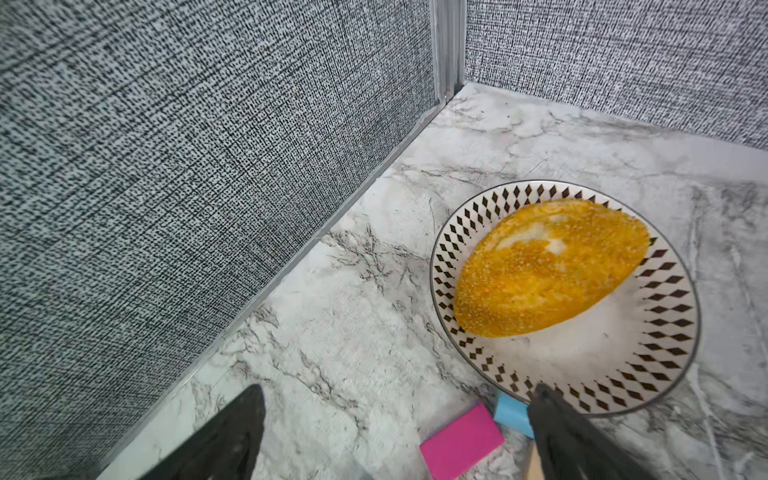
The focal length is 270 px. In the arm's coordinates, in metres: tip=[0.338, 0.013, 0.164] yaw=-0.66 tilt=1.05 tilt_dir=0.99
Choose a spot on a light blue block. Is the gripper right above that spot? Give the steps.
Light blue block: at (511, 413)
Spot straight below the gripper: (420, 415)
Error right in the picture ≈ 0.067 m
Error up in the picture ≈ 0.000 m
Picture right, in the arm's axes = (cos(yaw), sin(yaw)) = (cos(-0.66), sin(-0.66)) = (0.790, -0.613)
Picture up, in the arm's axes = (-sin(yaw), cos(yaw)) = (0.613, 0.790)
Move = error right × picture right + error up × picture up = 0.067 × (0.790, -0.613) + 0.000 × (0.613, 0.790) = (0.053, -0.041) m
Goal = tip + move = (0.338, 0.013) + (0.053, -0.041) = (0.391, -0.028) m
Length of the move = √(0.053² + (-0.041)²) = 0.067 m
Lined up (within 0.02 m)? 0.067 ≥ 0.02, so no
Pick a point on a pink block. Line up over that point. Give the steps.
Pink block: at (461, 443)
Spot straight below the gripper: (420, 415)
Error right in the picture ≈ 0.030 m
Error up in the picture ≈ -0.017 m
Picture right, in the arm's axes = (cos(yaw), sin(yaw)) = (cos(-0.66), sin(-0.66)) = (0.790, -0.613)
Picture up, in the arm's axes = (-sin(yaw), cos(yaw)) = (0.613, 0.790)
Move = error right × picture right + error up × picture up = 0.030 × (0.790, -0.613) + (-0.017) × (0.613, 0.790) = (0.013, -0.032) m
Goal = tip + move = (0.338, 0.013) + (0.013, -0.032) = (0.351, -0.019) m
Length of the move = √(0.013² + (-0.032)²) = 0.035 m
Lined up to begin with (within 0.02 m)? 0.035 ≥ 0.02, so no
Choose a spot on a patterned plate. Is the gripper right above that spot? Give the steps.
Patterned plate: at (681, 291)
Spot straight below the gripper: (420, 415)
Error right in the picture ≈ 0.212 m
Error up in the picture ≈ 0.075 m
Picture right, in the arm's axes = (cos(yaw), sin(yaw)) = (cos(-0.66), sin(-0.66)) = (0.790, -0.613)
Picture up, in the arm's axes = (-sin(yaw), cos(yaw)) = (0.613, 0.790)
Move = error right × picture right + error up × picture up = 0.212 × (0.790, -0.613) + 0.075 × (0.613, 0.790) = (0.213, -0.071) m
Goal = tip + move = (0.338, 0.013) + (0.213, -0.071) = (0.551, -0.058) m
Length of the move = √(0.213² + (-0.071)²) = 0.225 m
Lined up (within 0.02 m)? 0.225 ≥ 0.02, so no
